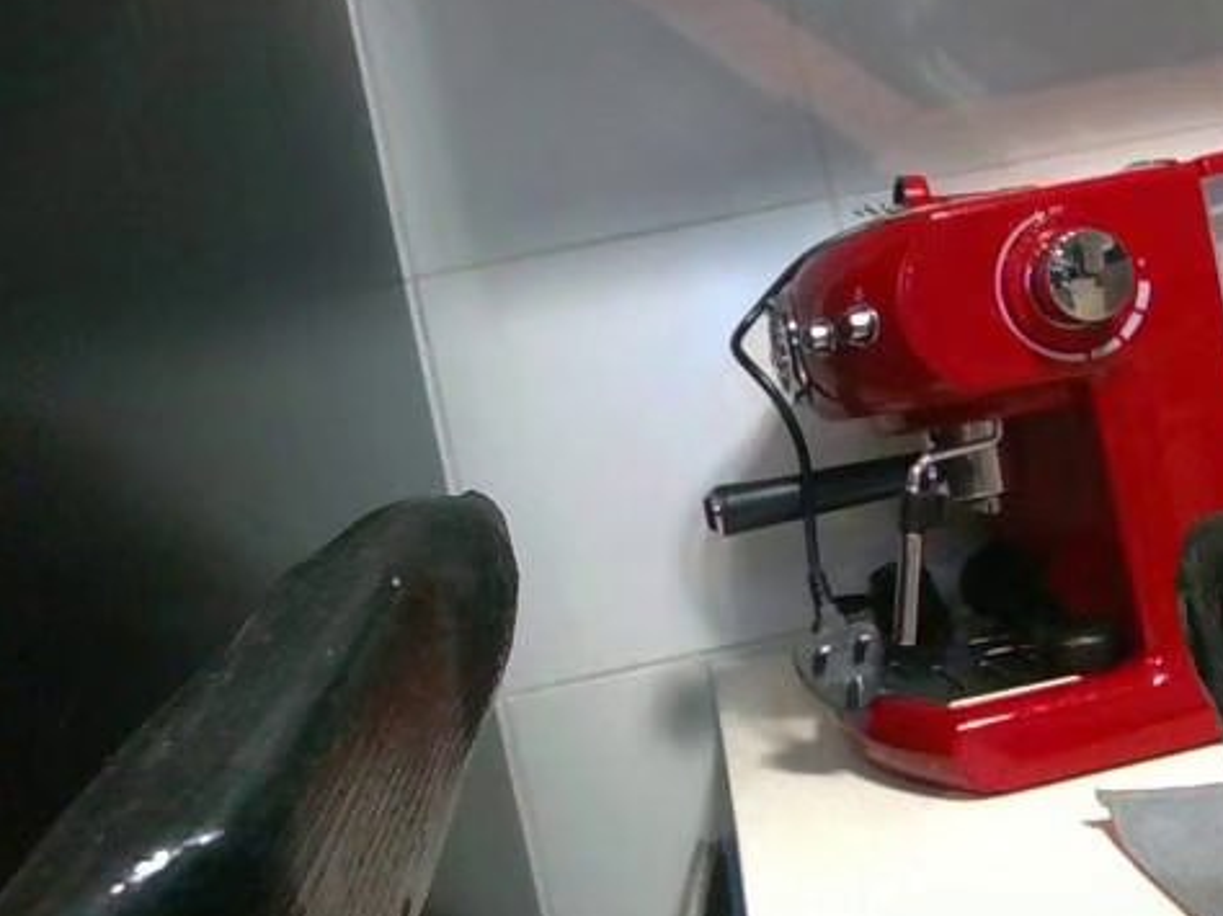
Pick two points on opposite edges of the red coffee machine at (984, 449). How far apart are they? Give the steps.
Real size ≈ 27.2 cm
Endpoints: (956, 787), (1006, 193)
Size in pixels = √((1006 − 956)² + (787 − 193)²) = 596 px
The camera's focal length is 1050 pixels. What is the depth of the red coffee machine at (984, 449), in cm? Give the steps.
Distance = focal length × real size ÷ size in pixels = 1050 × 27.2 ÷ 596 = 47.9 cm
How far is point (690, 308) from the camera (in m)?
0.69
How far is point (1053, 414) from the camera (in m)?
0.53
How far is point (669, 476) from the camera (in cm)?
68.3
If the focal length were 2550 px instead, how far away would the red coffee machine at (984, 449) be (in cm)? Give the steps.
Distance = focal length × real size ÷ size in pixels = 2550 × 27.2 ÷ 596 = 116.4 cm
